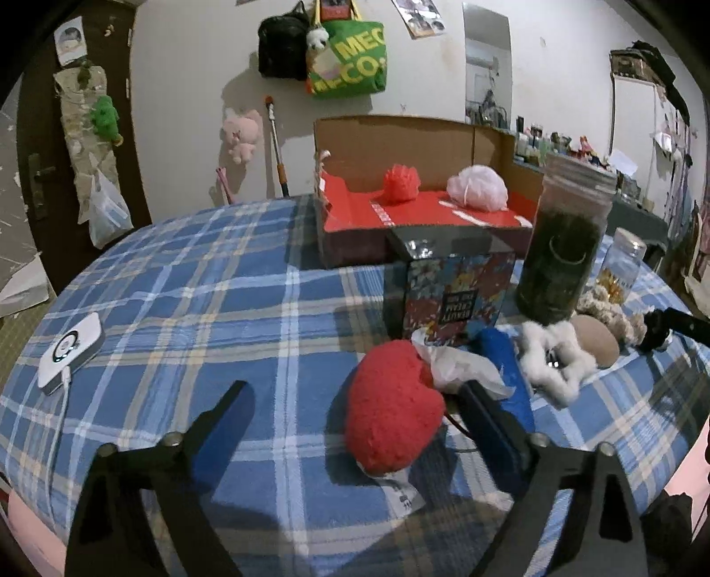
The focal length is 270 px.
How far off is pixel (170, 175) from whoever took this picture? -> Approximately 107 cm
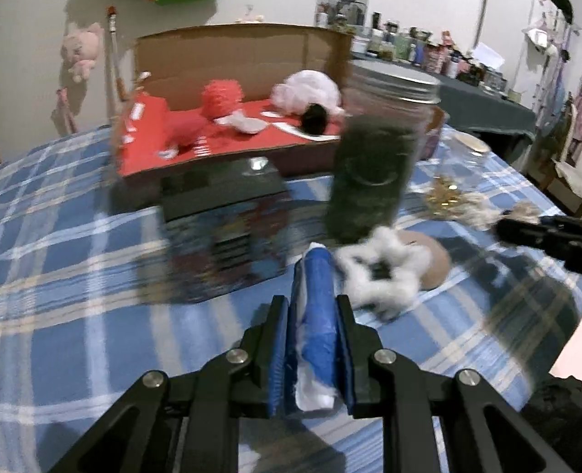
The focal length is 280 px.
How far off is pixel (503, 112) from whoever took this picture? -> Approximately 100 cm
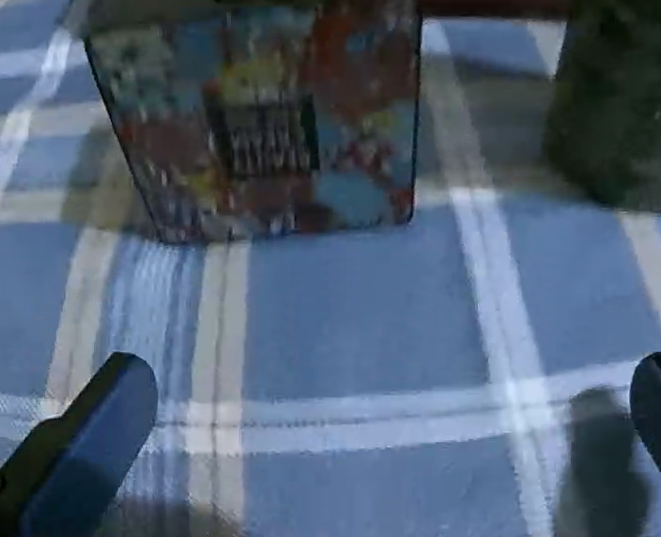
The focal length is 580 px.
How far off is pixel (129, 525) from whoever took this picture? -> Approximately 11 cm
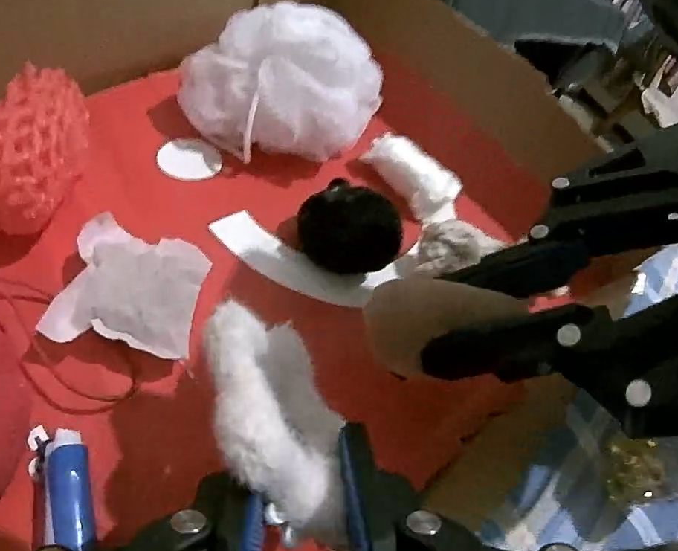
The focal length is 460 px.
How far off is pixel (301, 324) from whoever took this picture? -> Approximately 17 cm
